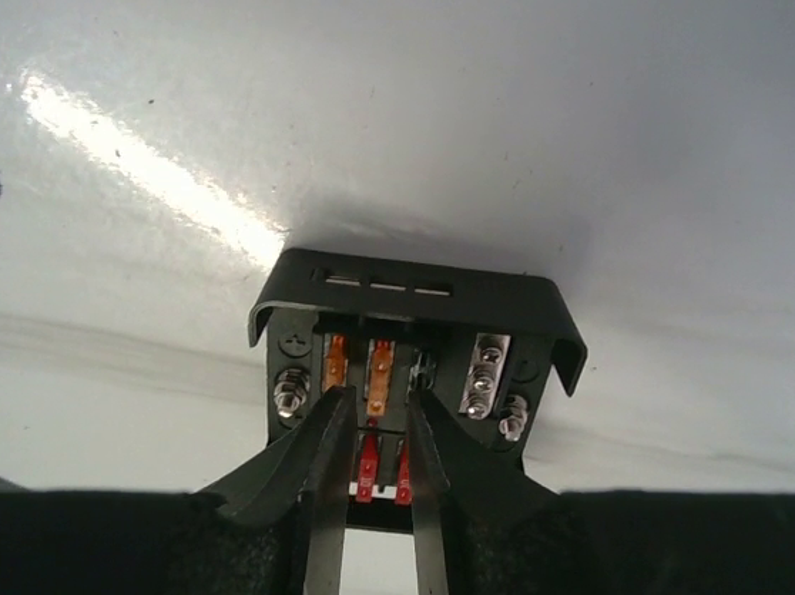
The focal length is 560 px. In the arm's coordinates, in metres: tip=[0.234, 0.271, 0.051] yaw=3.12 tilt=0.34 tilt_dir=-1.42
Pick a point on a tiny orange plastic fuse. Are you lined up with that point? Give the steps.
Tiny orange plastic fuse: at (381, 359)
Spot straight below the gripper: (372, 377)
Offset right in the image: about 0.002 m
Offset up in the image: about 0.007 m
Image right, in the arm's axes = (cos(yaw), sin(yaw)) = (cos(3.12), sin(3.12)) = (-1.000, 0.022)
Image up, in the arm's axes = (-sin(yaw), cos(yaw)) = (-0.022, -1.000)
Move = offset right * image right + offset up * image up = 0.002 * (-1.000, 0.022) + 0.007 * (-0.022, -1.000) = (-0.002, -0.007) m
Goal = tip + move = (0.234, 0.271) + (-0.002, -0.007) = (0.232, 0.264) m
Length of the move = sqrt((-0.002)^2 + (-0.007)^2) = 0.007 m
Lined up (within 0.02 m)? 0.007 < 0.02, so yes
